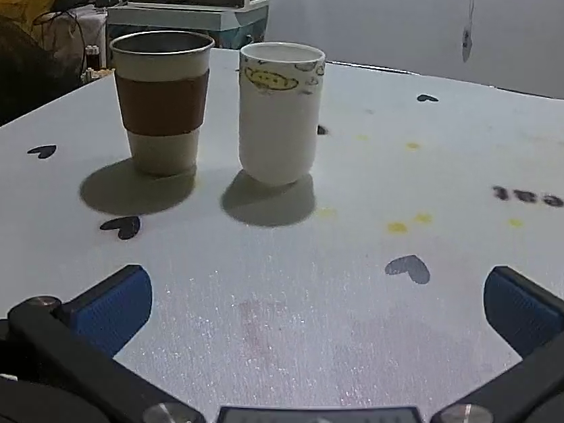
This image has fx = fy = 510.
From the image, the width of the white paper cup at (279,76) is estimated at 5.6 cm.
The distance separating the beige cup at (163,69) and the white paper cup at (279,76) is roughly 8.2 cm.
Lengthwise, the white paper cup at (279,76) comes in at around 10.7 cm.
